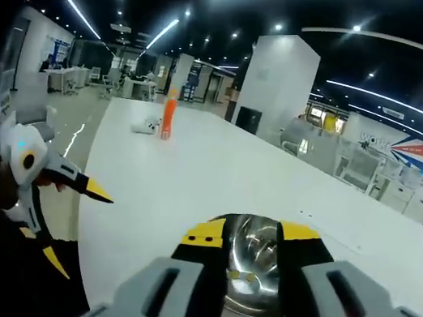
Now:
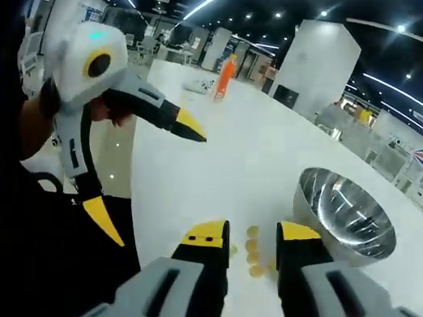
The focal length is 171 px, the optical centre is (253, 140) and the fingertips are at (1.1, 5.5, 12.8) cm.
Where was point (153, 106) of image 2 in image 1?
[70, 179]
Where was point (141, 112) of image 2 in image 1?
[65, 182]
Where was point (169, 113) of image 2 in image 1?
[82, 183]
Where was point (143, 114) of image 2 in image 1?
[68, 184]
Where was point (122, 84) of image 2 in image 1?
[50, 164]
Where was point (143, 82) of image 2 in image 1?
[64, 159]
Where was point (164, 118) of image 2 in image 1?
[79, 187]
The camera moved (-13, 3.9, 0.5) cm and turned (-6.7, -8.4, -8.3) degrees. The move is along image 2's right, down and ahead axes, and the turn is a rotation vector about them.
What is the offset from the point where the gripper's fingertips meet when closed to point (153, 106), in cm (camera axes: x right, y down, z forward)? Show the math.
Same point in image 1: (70, 179)
Lens distortion: too large to triangulate
Depth ≈ 15.9 cm
Right of the camera ≈ -10.8 cm
Down from the camera ≈ -3.6 cm
From the fingertips = (right, down, depth) - fingertips = (-10.8, -3.6, 15.9) - (1.1, 5.5, 12.8) = (-11.9, -9.1, 3.1) cm
Between the fingers? no
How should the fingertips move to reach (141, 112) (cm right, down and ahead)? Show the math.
Same point in image 1: (65, 182)
Lens distortion: too large to triangulate
Depth ≈ 16.0 cm
Right of the camera ≈ -12.6 cm
Down from the camera ≈ -3.1 cm
From the fingertips = (right, down, depth) - fingertips = (-12.6, -3.1, 16.0) - (1.1, 5.5, 12.8) = (-13.7, -8.6, 3.2) cm
Between the fingers? no
